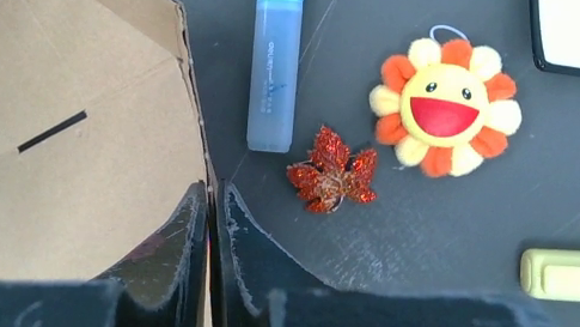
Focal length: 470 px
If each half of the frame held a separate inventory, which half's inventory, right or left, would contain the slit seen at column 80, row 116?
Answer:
left
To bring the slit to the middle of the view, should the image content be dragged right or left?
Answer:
right
